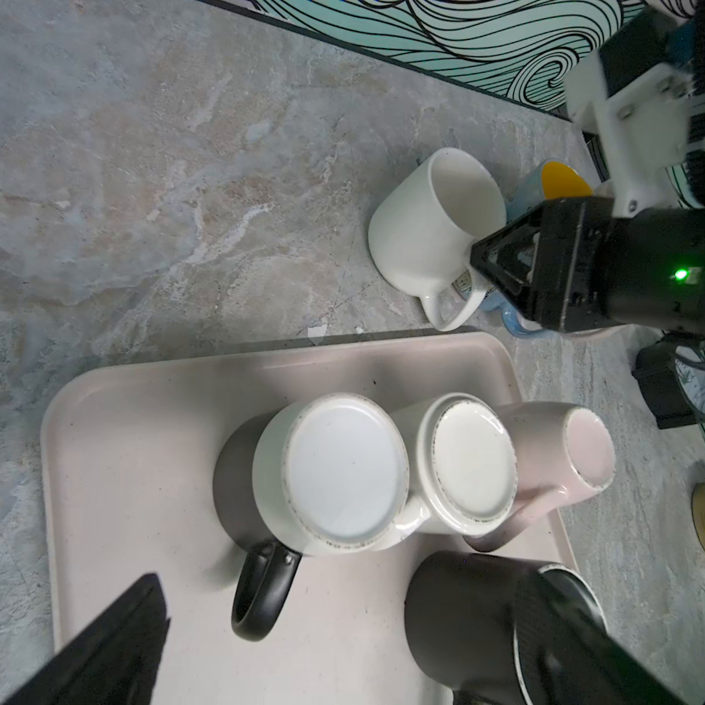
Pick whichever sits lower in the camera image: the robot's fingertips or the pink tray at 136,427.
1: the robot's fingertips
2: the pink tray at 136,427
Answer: 1
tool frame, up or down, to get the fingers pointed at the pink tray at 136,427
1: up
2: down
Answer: 2
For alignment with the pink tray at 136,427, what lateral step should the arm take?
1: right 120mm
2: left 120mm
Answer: 2
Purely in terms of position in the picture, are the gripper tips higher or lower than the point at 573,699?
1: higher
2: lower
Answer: 1
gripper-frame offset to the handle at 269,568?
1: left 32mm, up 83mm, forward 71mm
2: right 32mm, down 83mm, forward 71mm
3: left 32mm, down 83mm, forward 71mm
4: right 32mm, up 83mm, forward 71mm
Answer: 3
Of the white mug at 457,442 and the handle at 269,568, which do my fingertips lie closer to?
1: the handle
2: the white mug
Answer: 1
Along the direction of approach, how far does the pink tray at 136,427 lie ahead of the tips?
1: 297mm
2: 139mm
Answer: 2
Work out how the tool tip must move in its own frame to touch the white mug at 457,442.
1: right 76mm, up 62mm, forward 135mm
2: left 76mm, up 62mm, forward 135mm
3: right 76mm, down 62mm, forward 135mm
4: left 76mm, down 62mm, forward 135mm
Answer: 3
